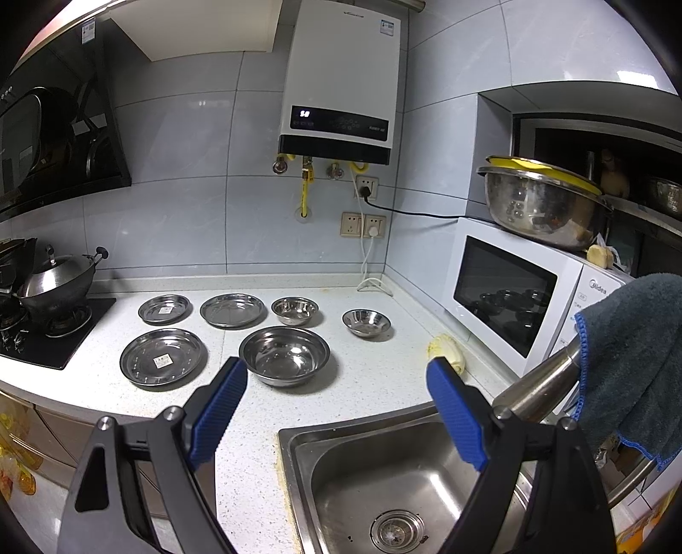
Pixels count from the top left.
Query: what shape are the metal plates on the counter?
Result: round
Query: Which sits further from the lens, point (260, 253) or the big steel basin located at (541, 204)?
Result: Point (260, 253)
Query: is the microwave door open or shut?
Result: shut
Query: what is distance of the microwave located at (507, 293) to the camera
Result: 435 millimetres
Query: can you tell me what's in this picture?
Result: a kitchen counter with metal plates and bowls, a sink, a white microwave and a stove, seen between two gripper fingers with blue pads.
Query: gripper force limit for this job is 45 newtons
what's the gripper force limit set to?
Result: the gripper force limit is 45 newtons.
